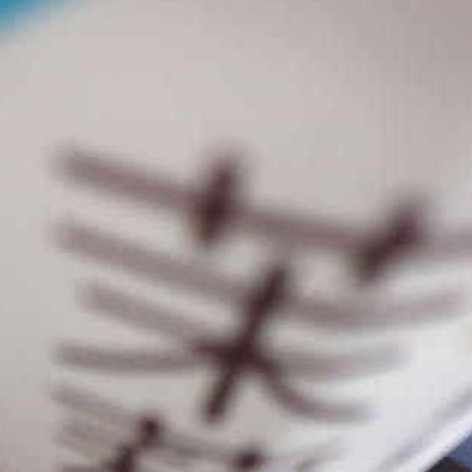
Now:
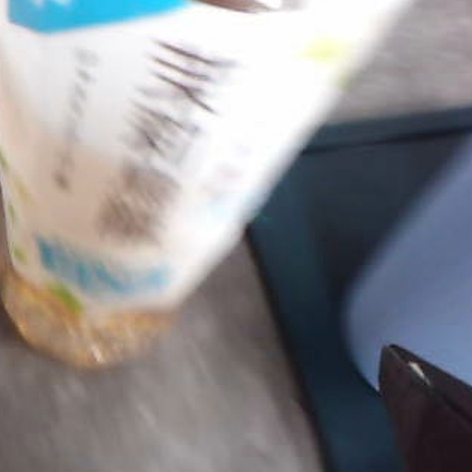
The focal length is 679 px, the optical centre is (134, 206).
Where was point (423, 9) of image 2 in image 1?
hidden
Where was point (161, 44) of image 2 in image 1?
moved
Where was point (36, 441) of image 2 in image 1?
out of view
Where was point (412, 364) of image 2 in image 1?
on the gripper
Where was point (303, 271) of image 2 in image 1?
hidden
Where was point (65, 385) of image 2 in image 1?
out of view
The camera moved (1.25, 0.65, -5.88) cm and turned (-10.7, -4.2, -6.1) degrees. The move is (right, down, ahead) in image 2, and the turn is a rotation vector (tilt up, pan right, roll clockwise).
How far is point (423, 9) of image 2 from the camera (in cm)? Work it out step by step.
In image 1: hidden, so can't triangulate
Estimated depth ≈ 34.3 cm
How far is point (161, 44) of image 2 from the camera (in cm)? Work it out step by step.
In image 1: it moved, so can't triangulate
Estimated depth ≈ 7.9 cm
